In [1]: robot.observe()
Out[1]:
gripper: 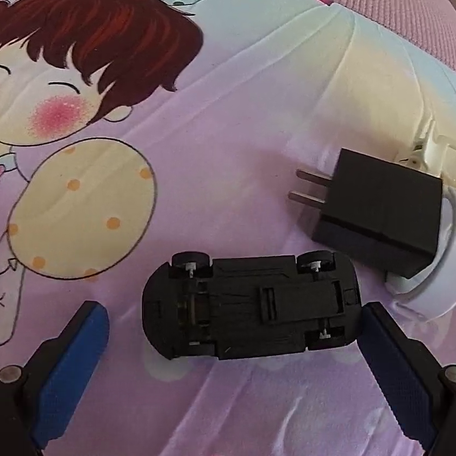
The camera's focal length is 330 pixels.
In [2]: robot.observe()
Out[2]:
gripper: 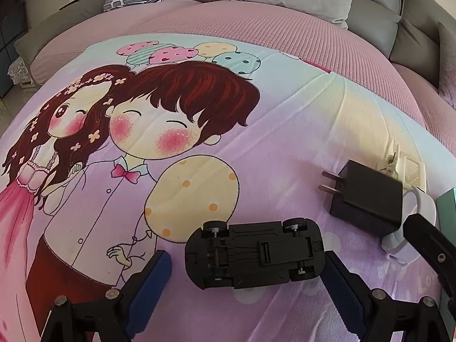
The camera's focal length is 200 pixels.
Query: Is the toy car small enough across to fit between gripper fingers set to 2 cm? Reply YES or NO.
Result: NO
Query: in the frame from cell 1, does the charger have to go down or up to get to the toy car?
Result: down
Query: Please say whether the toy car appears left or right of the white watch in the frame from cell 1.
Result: left
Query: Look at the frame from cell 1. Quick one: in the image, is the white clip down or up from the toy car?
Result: up
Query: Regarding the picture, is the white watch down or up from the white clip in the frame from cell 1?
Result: down
